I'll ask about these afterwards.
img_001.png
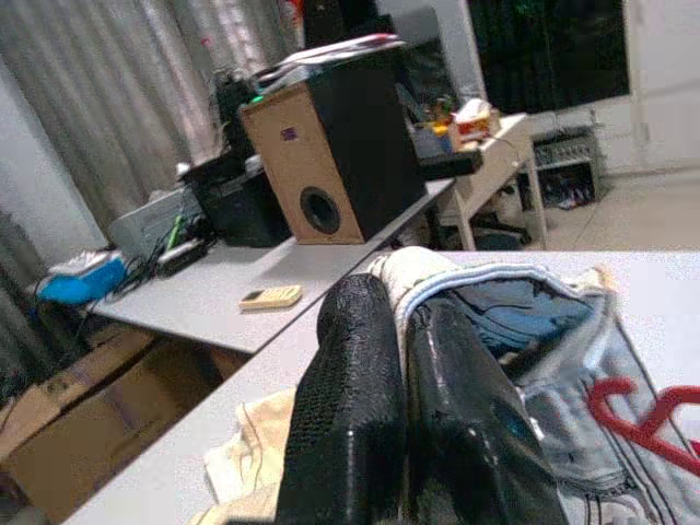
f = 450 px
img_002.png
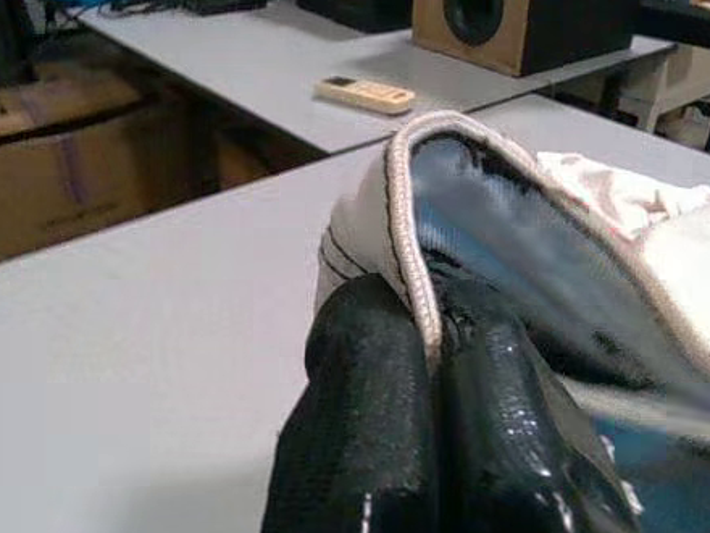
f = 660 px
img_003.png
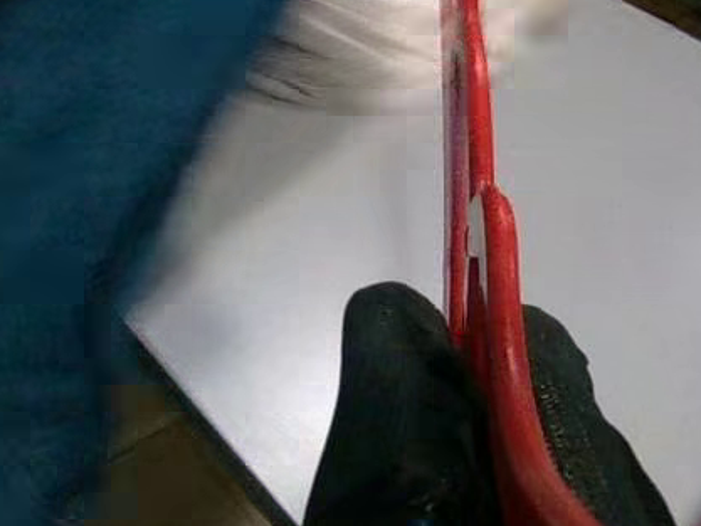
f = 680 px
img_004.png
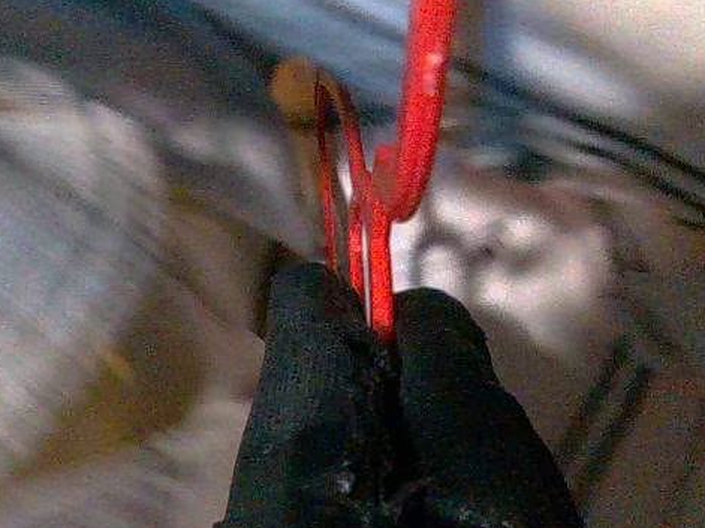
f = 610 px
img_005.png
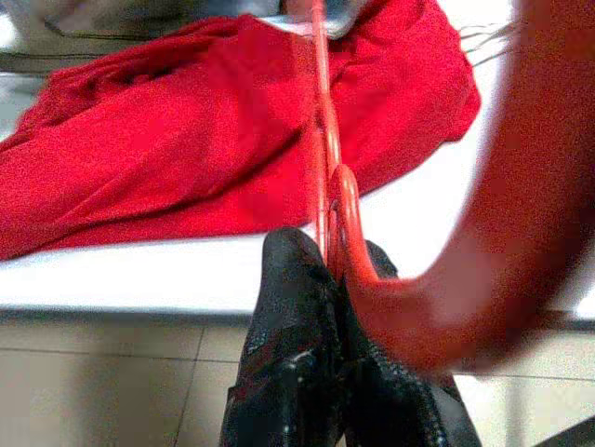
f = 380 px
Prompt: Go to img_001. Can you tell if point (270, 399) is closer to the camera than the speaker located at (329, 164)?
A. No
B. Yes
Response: B

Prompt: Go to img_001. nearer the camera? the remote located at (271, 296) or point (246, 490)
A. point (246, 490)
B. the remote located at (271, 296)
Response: A

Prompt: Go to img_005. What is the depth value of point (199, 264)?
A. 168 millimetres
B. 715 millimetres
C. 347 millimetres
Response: A

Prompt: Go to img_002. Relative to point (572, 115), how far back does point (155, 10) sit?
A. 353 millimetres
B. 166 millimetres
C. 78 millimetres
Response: A

